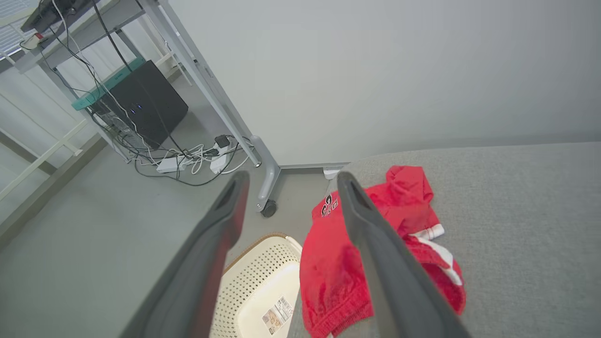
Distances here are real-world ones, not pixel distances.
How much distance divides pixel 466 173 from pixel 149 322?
1.246ft

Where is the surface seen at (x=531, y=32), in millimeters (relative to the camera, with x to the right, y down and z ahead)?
(430, -239, 401)

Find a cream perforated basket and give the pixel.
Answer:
(263, 282)

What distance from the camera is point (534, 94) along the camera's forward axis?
47.7 centimetres

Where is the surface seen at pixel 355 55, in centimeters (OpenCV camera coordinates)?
(13.3, -25.2, 54.6)

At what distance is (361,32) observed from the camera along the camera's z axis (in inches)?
19.81

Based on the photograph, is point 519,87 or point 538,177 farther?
point 519,87

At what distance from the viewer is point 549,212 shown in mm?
243

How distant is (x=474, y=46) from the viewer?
0.452m

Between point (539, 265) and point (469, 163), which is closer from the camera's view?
point (539, 265)

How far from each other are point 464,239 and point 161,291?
1.014 feet

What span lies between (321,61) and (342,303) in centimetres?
53.2

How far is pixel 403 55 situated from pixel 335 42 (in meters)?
0.154

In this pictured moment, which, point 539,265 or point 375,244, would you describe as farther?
point 539,265

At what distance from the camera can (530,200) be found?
0.260 meters

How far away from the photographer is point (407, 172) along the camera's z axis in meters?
0.287

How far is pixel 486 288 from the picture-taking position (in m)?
0.221

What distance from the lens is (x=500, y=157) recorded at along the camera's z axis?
0.315 m
